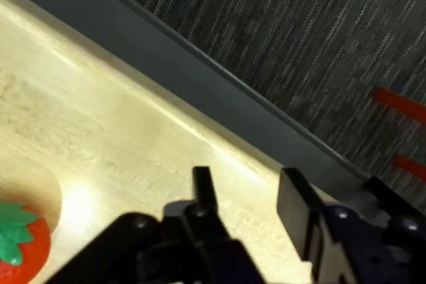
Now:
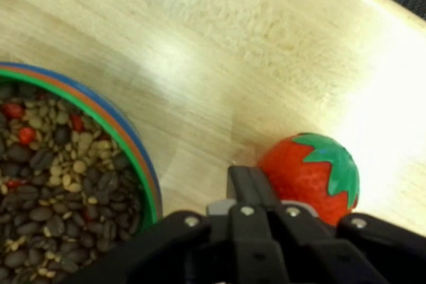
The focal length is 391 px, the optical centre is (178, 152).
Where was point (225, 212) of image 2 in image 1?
on the gripper
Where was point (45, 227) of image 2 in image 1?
out of view
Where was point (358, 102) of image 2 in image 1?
[94, 159]
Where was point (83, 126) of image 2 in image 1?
out of view
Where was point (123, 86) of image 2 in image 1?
out of view
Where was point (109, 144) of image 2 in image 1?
out of view
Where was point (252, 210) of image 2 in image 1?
on the gripper
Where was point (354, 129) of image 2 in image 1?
[94, 181]
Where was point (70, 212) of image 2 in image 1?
out of view
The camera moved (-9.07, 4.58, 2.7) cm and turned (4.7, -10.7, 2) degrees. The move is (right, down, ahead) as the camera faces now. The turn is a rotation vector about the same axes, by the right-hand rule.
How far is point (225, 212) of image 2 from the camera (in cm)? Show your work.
In image 1: it moves with the camera, so can't triangulate
Depth ≈ 13.5 cm
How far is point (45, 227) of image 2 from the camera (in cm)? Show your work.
In image 1: out of view, so can't triangulate
Depth ≈ 18.5 cm
